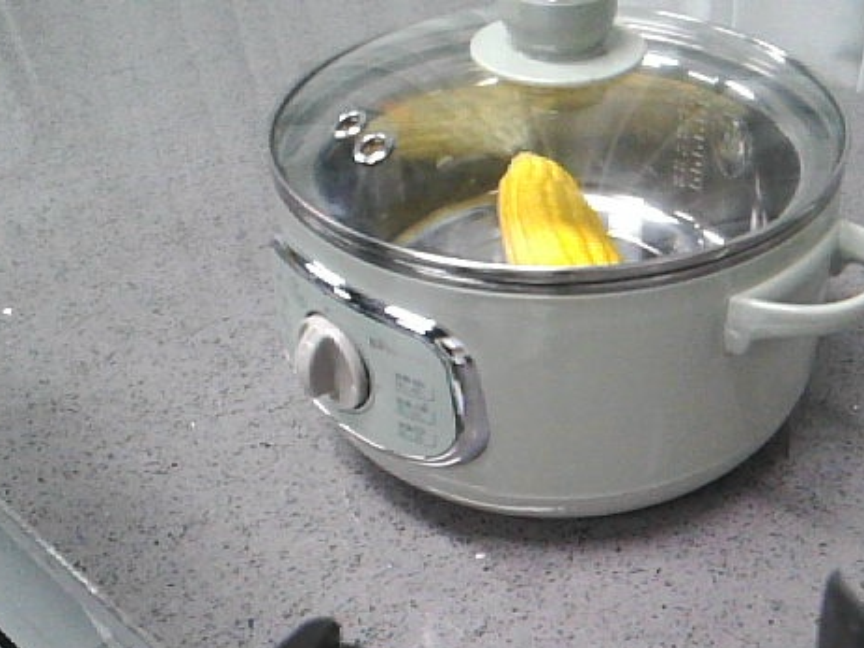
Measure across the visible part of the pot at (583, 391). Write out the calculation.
Actual span ≈ 22.8 cm
Edge pixels: (280, 327), (836, 188)
Span in the image = √((836 − 280)² + (327 − 188)²) = 573 px
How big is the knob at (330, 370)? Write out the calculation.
Actual span ≈ 3.8 cm
Edge pixels: (305, 320), (351, 410)
Span in the image = √((351 − 305)² + (410 − 320)²) = 101 px
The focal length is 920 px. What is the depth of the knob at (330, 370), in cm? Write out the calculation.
Distance from the camera = focal length × actual span ÷ span in the image = 920 × 3.8 ÷ 101 = 34.6 cm
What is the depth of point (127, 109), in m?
0.70
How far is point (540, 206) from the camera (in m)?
0.43
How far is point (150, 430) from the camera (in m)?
0.45
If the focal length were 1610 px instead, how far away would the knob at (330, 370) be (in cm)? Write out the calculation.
Distance from the camera = focal length × actual span ÷ span in the image = 1610 × 3.8 ÷ 101 = 60.6 cm
